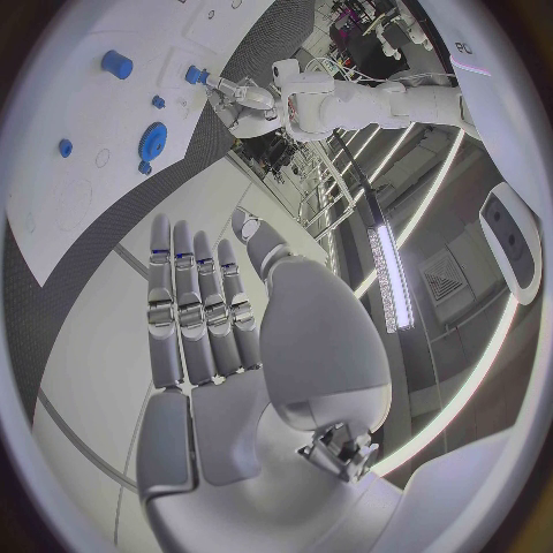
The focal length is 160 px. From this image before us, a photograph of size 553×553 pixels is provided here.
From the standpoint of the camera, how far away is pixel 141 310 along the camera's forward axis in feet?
2.820

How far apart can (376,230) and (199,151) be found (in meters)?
0.727

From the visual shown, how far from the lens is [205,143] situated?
0.428m

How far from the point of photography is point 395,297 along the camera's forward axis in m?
0.465

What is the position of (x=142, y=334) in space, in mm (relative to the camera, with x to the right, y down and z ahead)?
(-899, 331, 840)

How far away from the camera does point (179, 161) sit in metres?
0.354

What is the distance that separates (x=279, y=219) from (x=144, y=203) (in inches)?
39.79

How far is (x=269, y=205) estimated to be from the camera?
1194 mm

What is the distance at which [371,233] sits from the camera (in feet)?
1.921

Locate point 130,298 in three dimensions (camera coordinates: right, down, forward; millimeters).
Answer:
(-980, 131, 824)

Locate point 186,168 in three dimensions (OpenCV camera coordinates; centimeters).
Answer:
(-27.8, -28.0, 42.1)

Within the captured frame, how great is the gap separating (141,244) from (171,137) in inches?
37.55

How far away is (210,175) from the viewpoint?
1.032m

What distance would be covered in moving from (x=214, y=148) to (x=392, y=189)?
313.7 centimetres

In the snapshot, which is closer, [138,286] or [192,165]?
[192,165]

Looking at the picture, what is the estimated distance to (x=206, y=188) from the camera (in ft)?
3.417

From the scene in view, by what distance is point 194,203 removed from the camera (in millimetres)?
1022

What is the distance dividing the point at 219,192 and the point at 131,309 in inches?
36.90

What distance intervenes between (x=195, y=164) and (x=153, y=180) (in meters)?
0.224
